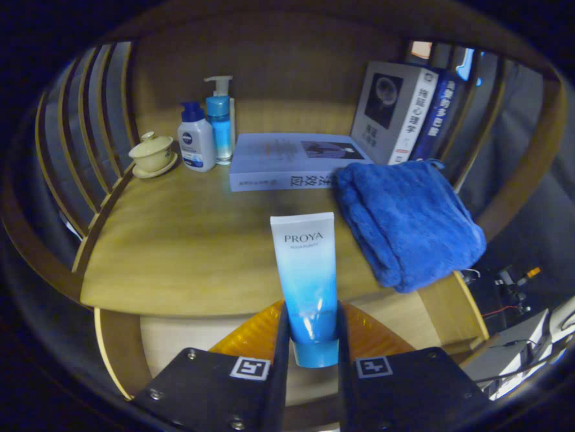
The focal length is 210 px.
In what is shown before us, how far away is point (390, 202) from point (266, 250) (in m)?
0.145

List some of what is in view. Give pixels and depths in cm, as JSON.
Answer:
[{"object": "wooden countertop", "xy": [180, 243], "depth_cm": 22.9}, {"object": "flat pale book", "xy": [288, 160], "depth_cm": 31.1}, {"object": "lidded cream cup", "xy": [153, 154], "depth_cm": 27.9}, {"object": "white-to-blue plastic cosmetic tube", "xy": [305, 278], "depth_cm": 11.9}, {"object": "folded blue terry towel", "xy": [407, 227], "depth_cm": 18.0}]

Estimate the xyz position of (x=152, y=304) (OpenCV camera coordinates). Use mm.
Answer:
(-145, 100, 168)

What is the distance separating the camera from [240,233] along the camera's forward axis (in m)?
0.245

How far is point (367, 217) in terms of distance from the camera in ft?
0.680

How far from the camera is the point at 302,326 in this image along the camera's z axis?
4.48 inches

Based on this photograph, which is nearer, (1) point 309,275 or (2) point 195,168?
(1) point 309,275

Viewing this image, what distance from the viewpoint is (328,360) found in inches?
4.08

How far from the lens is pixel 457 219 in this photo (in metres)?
0.193

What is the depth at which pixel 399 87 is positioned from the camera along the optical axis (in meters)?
0.222

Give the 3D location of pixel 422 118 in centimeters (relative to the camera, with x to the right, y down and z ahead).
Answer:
(18.3, -16.4, 22.5)

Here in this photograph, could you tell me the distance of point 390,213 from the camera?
0.618 feet

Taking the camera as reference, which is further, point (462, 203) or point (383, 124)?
point (383, 124)

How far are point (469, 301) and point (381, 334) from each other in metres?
0.238

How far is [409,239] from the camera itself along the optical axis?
0.170 metres

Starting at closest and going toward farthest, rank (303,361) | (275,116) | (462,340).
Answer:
(303,361) < (462,340) < (275,116)

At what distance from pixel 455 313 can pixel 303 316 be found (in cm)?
27.2

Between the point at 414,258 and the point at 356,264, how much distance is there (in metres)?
0.070
